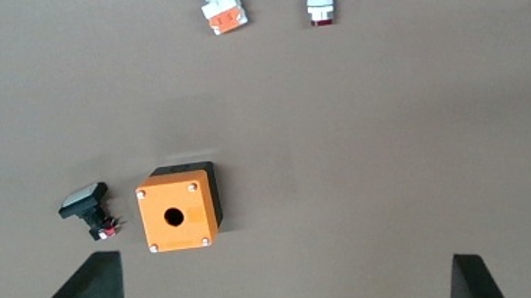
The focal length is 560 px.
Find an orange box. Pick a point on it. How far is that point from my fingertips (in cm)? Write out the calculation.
Where the fingertips would meet: at (287, 286), depth ≈ 16.4 cm
Orange box: at (179, 197), depth ≈ 60.5 cm
Ahead = object depth − fingertip depth = 60.5 − 16.4 = 44.1 cm
Right of the fingertips ≈ -14.5 cm
Down from the fingertips ≈ 7.1 cm
Straight-line distance = √(ahead² + right² + down²) = √(44.1² + (-14.5)² + 7.1²) = 47.0 cm
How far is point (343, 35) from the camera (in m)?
0.623
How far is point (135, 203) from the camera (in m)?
0.670
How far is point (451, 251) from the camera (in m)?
0.667
